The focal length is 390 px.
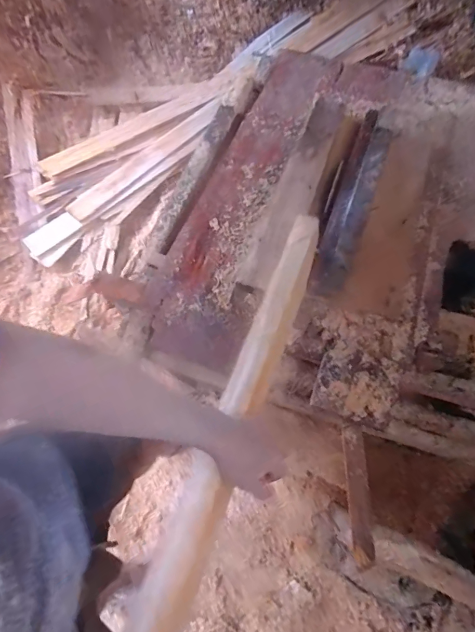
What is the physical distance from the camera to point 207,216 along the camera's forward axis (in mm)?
919

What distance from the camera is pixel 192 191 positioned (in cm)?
103.5

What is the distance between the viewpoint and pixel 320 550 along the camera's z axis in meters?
1.026

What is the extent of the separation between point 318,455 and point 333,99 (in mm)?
957

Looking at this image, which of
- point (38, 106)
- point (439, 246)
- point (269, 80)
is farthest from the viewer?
point (38, 106)

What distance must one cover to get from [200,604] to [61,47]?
7.239ft

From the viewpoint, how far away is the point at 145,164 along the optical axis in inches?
63.60

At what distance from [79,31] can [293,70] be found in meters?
1.157

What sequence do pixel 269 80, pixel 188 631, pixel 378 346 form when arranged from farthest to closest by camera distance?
pixel 269 80 > pixel 188 631 > pixel 378 346

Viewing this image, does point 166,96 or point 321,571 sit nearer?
point 321,571

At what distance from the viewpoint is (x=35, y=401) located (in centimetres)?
30.5

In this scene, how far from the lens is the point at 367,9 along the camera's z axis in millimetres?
2213

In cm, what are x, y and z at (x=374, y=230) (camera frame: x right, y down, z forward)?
(29.5, -18.5, 83.6)

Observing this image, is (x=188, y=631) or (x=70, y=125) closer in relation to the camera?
(x=188, y=631)

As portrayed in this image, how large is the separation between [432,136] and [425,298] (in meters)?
0.515

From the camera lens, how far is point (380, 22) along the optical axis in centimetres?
213.6

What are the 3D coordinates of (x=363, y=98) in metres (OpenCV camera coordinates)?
(0.369, -0.636, 1.135)

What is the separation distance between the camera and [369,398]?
0.727m

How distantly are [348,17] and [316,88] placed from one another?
4.858 ft

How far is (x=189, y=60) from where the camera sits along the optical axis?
199.9 cm

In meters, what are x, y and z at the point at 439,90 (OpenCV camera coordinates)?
(0.606, -0.677, 1.164)

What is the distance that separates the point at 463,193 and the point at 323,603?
1117 millimetres

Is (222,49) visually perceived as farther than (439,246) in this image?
Yes
